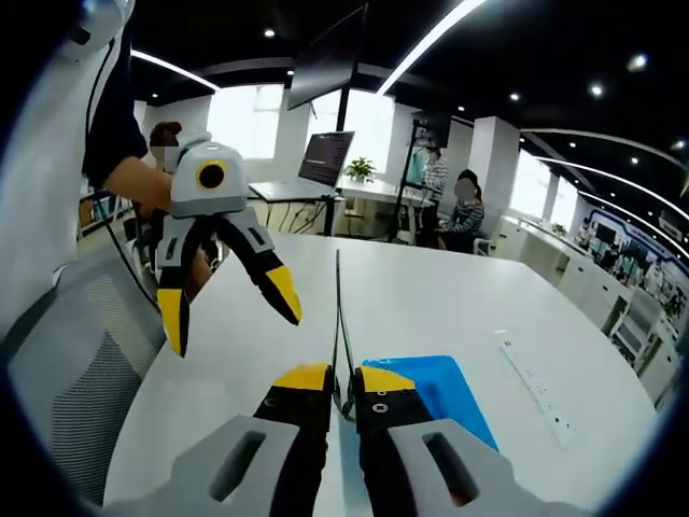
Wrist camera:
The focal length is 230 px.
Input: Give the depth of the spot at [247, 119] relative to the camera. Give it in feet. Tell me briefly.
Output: Estimated at 11.5 feet.
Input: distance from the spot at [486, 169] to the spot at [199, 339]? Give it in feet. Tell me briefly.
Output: Roughly 14.0 feet in a straight line.
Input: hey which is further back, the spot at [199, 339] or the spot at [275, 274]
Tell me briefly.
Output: The spot at [199, 339] is more distant.
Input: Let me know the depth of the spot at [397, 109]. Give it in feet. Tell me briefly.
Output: Roughly 11.7 feet from the viewpoint.
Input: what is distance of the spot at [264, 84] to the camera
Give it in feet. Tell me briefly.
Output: That's 10.7 feet.
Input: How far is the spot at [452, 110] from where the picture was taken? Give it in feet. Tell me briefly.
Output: 10.8 feet or so.
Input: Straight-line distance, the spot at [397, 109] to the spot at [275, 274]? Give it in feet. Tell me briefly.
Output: Around 15.1 feet, point to point.
